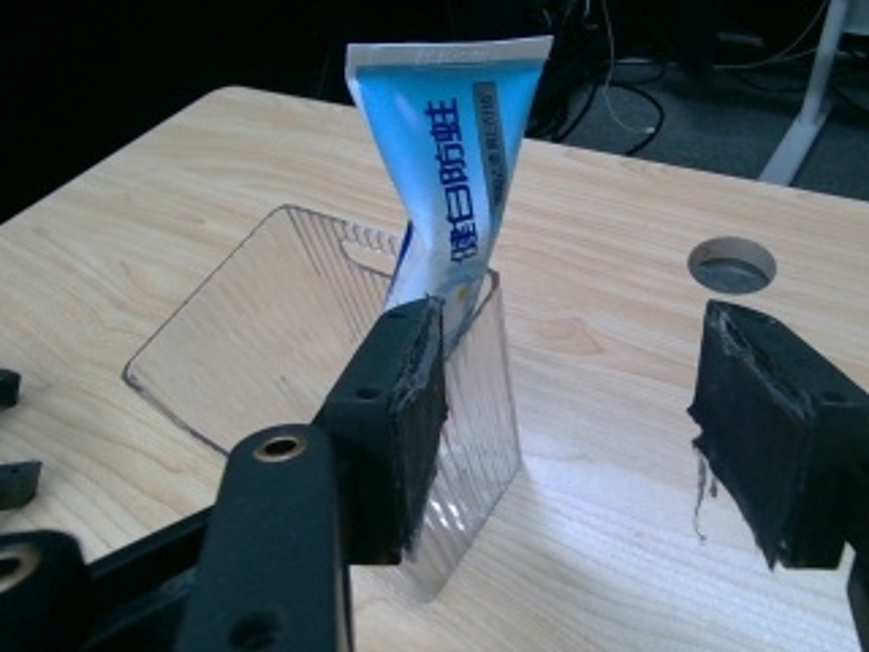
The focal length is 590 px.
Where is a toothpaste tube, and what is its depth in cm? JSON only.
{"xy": [441, 93], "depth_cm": 15.4}
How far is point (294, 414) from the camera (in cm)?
28.3
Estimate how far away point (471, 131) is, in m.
0.16
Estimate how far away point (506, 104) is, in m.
0.16
